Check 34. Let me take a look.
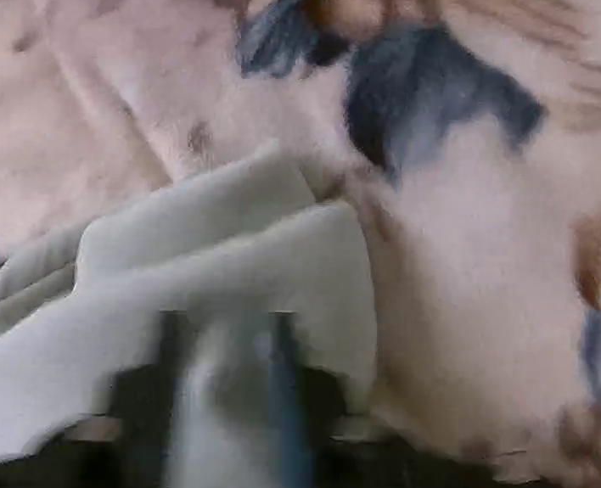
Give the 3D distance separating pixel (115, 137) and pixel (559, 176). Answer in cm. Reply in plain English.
Pixel (115, 137) and pixel (559, 176) sit about 17.7 cm from each other.
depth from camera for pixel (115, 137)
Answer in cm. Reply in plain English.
In camera coordinates, pixel (115, 137) has a depth of 21.0 cm.
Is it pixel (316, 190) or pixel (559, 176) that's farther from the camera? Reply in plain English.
Of the two, pixel (316, 190) and pixel (559, 176), the farther is pixel (316, 190).
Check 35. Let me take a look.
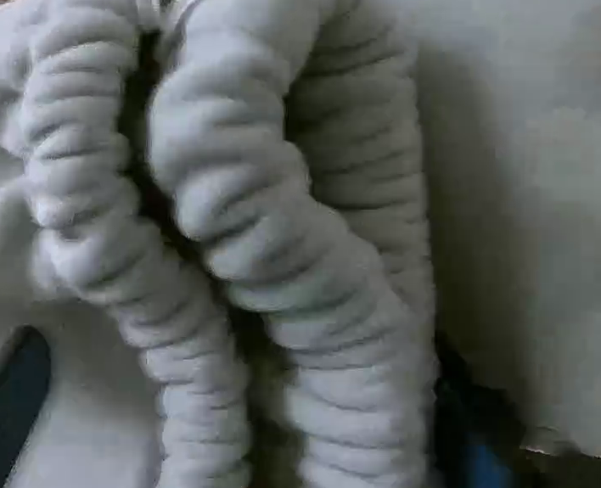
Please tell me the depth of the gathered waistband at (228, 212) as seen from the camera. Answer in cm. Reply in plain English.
In camera coordinates, the gathered waistband at (228, 212) has a depth of 6.8 cm.
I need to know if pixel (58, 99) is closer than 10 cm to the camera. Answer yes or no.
yes
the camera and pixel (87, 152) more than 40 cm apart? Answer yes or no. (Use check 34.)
no
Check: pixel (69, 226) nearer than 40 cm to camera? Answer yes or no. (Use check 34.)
yes
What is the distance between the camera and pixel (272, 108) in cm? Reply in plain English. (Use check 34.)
From where the picture was taken, pixel (272, 108) is about 18.4 cm away.
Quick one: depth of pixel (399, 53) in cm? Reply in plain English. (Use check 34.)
Pixel (399, 53) appears at a camera distance of 16.4 cm.
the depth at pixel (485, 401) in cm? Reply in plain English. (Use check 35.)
The estimated depth of pixel (485, 401) from the camera is 9.4 cm.
